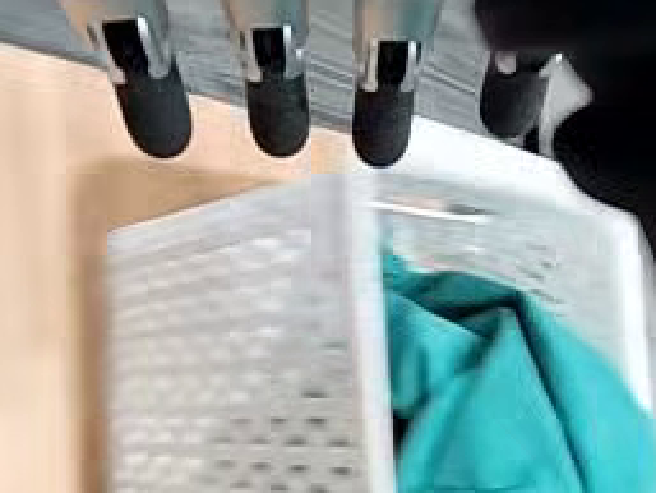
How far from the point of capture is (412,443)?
12.89 inches

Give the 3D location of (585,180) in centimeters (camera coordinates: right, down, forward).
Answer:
(2.2, -0.6, 6.6)

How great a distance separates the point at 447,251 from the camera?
379 millimetres

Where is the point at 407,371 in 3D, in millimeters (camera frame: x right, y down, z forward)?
(35, 56, 345)

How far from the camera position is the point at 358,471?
20.9 centimetres

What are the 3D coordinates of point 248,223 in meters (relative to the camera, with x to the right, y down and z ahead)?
(-0.025, -0.007, 0.240)

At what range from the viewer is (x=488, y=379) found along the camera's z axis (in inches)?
13.75

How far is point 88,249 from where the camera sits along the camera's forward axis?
0.275 m

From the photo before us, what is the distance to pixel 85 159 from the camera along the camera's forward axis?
0.912 ft

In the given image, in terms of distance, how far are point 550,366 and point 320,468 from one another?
17.9cm

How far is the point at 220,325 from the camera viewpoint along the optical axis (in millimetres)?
246

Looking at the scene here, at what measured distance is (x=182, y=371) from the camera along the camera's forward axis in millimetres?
255

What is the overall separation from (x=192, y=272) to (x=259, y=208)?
0.035m

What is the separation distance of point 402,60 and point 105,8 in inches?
2.17

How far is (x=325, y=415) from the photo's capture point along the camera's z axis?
0.714ft
